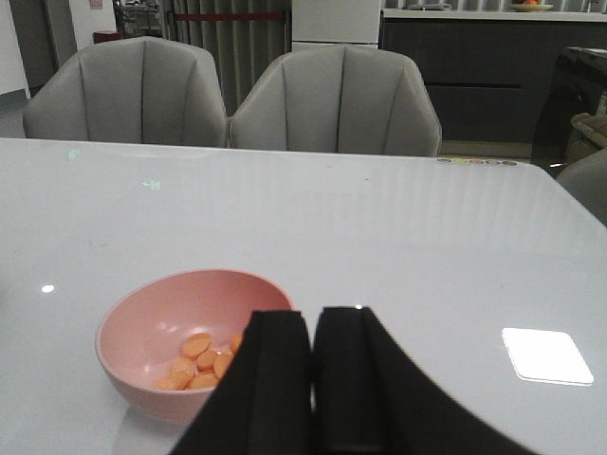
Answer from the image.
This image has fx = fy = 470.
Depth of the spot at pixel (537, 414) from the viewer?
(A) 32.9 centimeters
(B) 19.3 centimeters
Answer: (A)
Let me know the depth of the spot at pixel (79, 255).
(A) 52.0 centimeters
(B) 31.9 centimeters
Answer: (A)
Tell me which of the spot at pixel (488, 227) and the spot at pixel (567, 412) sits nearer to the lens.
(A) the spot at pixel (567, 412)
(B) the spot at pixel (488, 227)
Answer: (A)
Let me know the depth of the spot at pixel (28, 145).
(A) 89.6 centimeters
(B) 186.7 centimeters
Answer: (A)
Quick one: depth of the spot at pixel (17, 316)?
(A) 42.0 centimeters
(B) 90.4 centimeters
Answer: (A)
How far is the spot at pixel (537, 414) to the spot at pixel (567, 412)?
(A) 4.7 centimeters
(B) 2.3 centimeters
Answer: (B)
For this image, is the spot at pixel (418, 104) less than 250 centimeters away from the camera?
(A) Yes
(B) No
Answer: (A)
